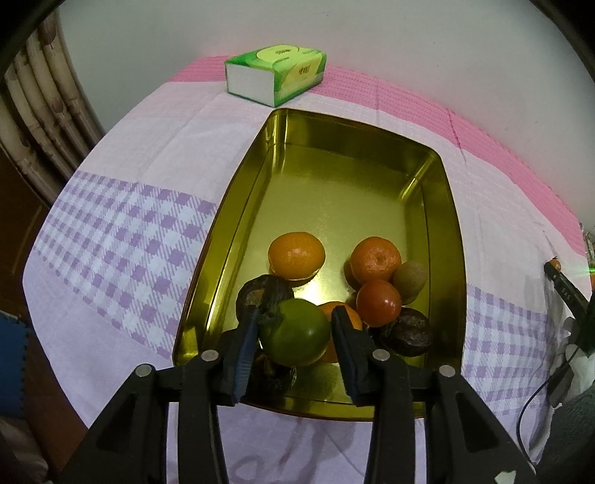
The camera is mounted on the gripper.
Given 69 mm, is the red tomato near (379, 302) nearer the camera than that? No.
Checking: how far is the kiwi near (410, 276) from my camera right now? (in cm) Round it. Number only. 14
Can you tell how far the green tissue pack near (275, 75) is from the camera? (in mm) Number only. 220
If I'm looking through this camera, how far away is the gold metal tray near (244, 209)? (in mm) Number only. 183
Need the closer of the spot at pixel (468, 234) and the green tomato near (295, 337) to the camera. green tomato near (295, 337)
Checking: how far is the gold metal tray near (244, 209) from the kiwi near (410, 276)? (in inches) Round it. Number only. 5
